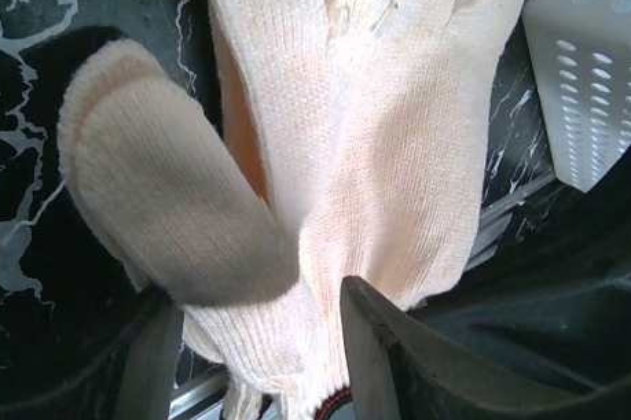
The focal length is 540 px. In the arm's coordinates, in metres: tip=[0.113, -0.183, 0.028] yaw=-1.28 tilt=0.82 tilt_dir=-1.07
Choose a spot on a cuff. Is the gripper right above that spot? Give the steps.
Cuff: pixel (274, 350)
Where the gripper would land: (260, 285)
Offset right in the picture ≈ -0.005 m, after correcting for the viewing angle (in raw pixels, the point is right of the landing spot)
Offset up in the picture ≈ -0.016 m
Picture right, in the arm's axes = (cos(yaw), sin(yaw)) = (cos(-1.28), sin(-1.28)) = (0.287, -0.958)
Picture up, in the arm's axes = (-sin(yaw), cos(yaw)) = (0.958, 0.287)
Move = offset right × picture right + offset up × picture up = -0.005 × (0.287, -0.958) + (-0.016) × (0.958, 0.287) = (-0.017, 0.000) m
Goal = tip + move = (0.113, -0.183) + (-0.017, 0.000) = (0.096, -0.183) m
Distance to move = √((-0.017)² + 0.000²) = 0.017 m
Lined up (within 0.02 m)? 0.017 < 0.02, so yes
